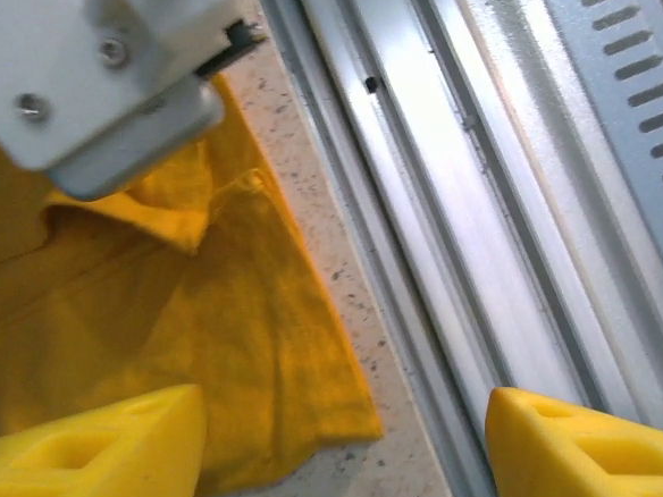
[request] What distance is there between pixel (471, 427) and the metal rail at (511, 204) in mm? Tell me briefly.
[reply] Estimated: 89 millimeters.
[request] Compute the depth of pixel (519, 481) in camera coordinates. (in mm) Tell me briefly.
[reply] Depth: 74 millimeters.
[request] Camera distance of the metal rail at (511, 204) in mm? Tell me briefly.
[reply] The camera is 172 millimeters from the metal rail at (511, 204).
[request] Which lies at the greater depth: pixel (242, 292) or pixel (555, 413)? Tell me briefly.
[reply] Pixel (242, 292).
